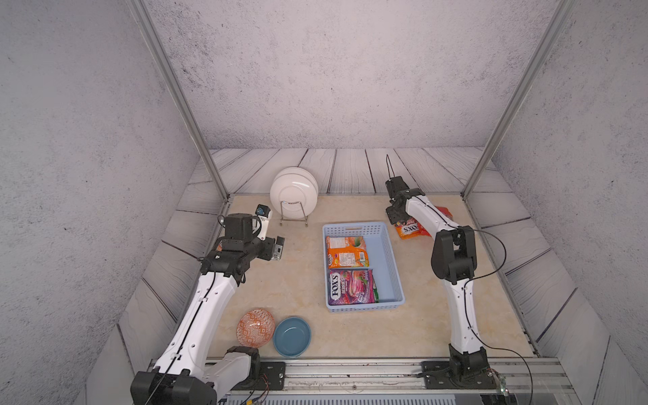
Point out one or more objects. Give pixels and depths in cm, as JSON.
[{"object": "green Fox's spring tea bag", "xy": [375, 292], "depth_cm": 88.2}, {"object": "wire plate stand", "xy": [305, 220], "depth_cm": 110.4}, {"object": "white plate", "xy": [293, 191], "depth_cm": 103.2}]
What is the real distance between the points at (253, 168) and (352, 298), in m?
0.718
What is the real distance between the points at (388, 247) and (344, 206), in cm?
32.6
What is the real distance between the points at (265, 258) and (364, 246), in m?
0.444
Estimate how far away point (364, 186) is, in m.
1.238
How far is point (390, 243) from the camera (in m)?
0.958
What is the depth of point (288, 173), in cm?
104.6
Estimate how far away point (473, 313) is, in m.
0.645
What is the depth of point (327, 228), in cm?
101.4
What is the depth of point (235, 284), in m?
0.530
